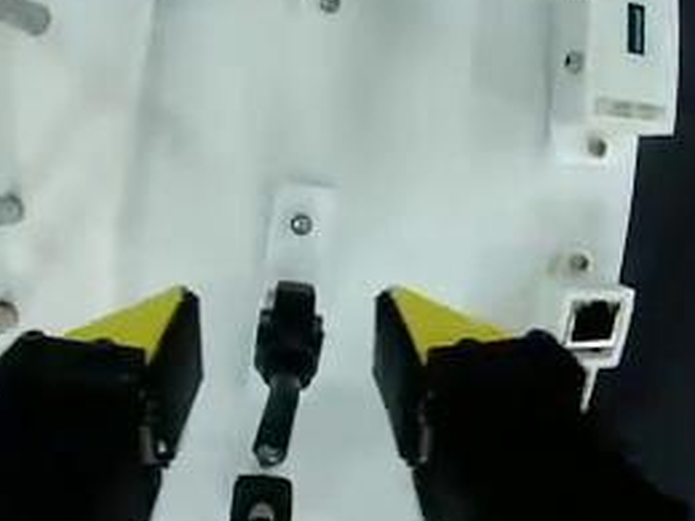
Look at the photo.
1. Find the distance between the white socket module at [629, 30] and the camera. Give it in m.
The depth of the white socket module at [629, 30] is 0.119 meters.
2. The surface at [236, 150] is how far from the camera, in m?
Relative to the camera, the surface at [236, 150] sits at a depth of 0.137 meters.
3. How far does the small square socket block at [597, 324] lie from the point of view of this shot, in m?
The z-distance from the camera to the small square socket block at [597, 324] is 0.140 meters.
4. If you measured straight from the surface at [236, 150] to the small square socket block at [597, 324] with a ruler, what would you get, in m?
As the crow flies, the surface at [236, 150] to the small square socket block at [597, 324] is 0.104 meters.
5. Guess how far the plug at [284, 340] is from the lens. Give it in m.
Looking through the camera, the plug at [284, 340] is about 0.114 meters away.
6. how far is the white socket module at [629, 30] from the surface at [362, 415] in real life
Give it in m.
Straight-line distance, the surface at [362, 415] to the white socket module at [629, 30]: 0.122 meters.
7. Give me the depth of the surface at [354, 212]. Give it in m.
Along the camera's viewing axis, the surface at [354, 212] is 0.142 meters out.
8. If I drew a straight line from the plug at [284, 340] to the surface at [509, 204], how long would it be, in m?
In the real scene, the plug at [284, 340] and the surface at [509, 204] are separated by 0.070 meters, point to point.
